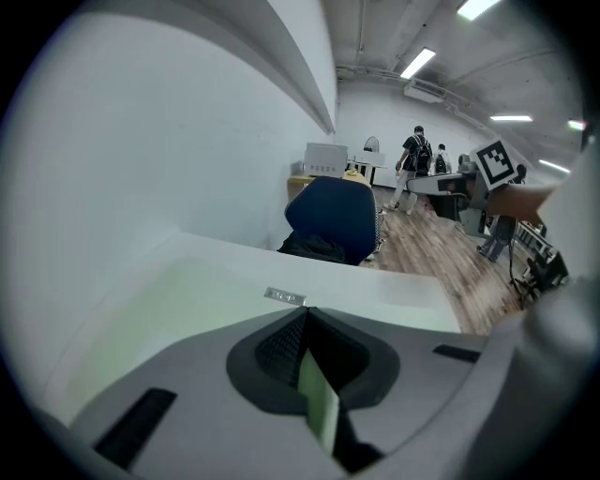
How far does the point at 332,320 sit from the point at 336,142 in m? 4.56
How far is the point at 332,320 from where the picture was taken in m? 0.08
From where this photo was taken, how far away is the point at 195,220 in m? 0.36
Is the distance from the camera to the point at 357,158 greater than the distance to the point at 273,205? Return a boolean. True
Please estimate how far the point at 357,158 lies from the point at 421,219. Use m. 1.76
